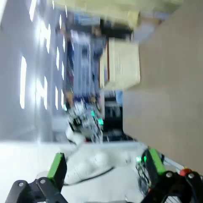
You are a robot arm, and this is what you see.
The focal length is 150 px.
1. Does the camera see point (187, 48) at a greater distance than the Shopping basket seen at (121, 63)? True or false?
false
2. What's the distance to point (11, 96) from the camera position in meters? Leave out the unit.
2.21
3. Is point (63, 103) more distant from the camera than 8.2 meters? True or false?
false
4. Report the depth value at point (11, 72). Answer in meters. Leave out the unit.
2.18
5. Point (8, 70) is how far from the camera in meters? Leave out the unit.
2.09
